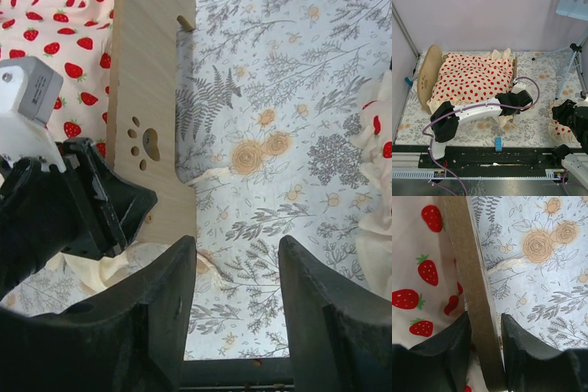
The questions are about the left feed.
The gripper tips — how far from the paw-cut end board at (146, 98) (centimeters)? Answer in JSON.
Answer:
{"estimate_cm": 26.2}
